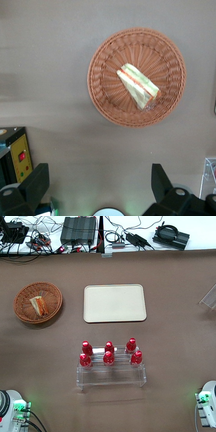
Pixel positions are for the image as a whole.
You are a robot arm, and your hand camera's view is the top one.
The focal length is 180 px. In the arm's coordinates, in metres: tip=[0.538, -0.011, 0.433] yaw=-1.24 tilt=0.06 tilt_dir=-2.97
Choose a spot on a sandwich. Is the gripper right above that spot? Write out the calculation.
Sandwich: pixel (139, 85)
Going straight down, the gripper lands at: (111, 97)
Gap right in the picture ≈ 0.079 m
Gap up in the picture ≈ 0.045 m
Picture right, in the arm's axes = (cos(yaw), sin(yaw)) = (cos(-1.24), sin(-1.24)) = (0.325, -0.946)
Picture up, in the arm's axes = (-sin(yaw), cos(yaw)) = (0.946, 0.325)
Move = gap right * picture right + gap up * picture up = 0.079 * (0.325, -0.946) + 0.045 * (0.946, 0.325) = (0.068, -0.060) m
Target = tip + move = (0.538, -0.011) + (0.068, -0.060) = (0.606, -0.071) m
Length of the move = sqrt(0.068^2 + (-0.060)^2) = 0.091 m
Lined up (within 0.02 m)? 0.091 >= 0.02, so no
